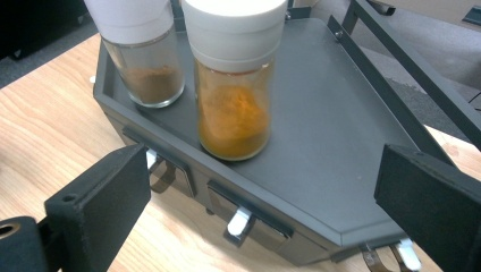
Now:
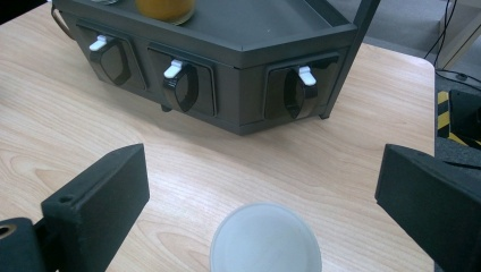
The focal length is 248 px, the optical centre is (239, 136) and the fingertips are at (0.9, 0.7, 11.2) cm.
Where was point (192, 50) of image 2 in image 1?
[264, 207]
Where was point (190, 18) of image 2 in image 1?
[260, 152]
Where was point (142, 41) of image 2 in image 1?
[201, 174]
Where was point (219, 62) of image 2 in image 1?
[298, 232]
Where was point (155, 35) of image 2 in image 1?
[220, 181]
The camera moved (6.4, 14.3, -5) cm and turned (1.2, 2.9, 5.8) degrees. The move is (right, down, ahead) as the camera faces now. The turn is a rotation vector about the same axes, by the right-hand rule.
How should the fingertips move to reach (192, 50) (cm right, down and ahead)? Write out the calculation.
Match in image 1: (264, 207)
Lens distortion: small
Corrected for the turn = (264, 207) rotated by (-1.2, -2.9, -5.8) degrees = (259, 210)
Parallax in y = 210 - 50 = 160 px
Pixels from centre = 210 - 136 = 74 px
Depth = (focal length * move down - pixels from centre * move ahead) / parallax = (248 * 14.3 - 74 * (-5)) / 160 = (3546.4 - (-370)) / 160 = 3916.4 / 160 = 24.5 cm
Right of the camera = (x - centre x) * depth / focal length = (192 - 239) * 24.5 / 248 = -4.6 cm
Down from the camera = (y - centre y) * depth / focal length = (50 - 136) * 24.5 / 248 = -8.5 cm
Offset = (right, down, depth) - fingertips = (-4.6, -8.5, 24.5) - (0.9, 0.7, 11.2) = (-5.5, -9.2, 13.3) cm
Is that point where the fingertips would close? no
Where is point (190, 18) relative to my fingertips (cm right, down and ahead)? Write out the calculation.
Match in image 1: (260, 152)
Lens distortion: small
Corrected for the turn = (260, 152) rotated by (-1.2, -2.9, -5.8) degrees = (249, 156)
Parallax in y = 156 - 18 = 138 px
Pixels from centre = 156 - 136 = 20 px
Depth = (focal length * move down - pixels from centre * move ahead) / parallax = (248 * 14.3 - 20 * (-5)) / 138 = (3546.4 - (-100)) / 138 = 3646.4 / 138 = 26.4 cm
Right of the camera = (x - centre x) * depth / focal length = (190 - 239) * 26.4 / 248 = -5.2 cm
Down from the camera = (y - centre y) * depth / focal length = (18 - 136) * 26.4 / 248 = -12.6 cm
Offset = (right, down, depth) - fingertips = (-5.2, -12.6, 26.4) - (0.9, 0.7, 11.2) = (-6.1, -13.3, 15.2) cm
Is that point where the fingertips would close? no
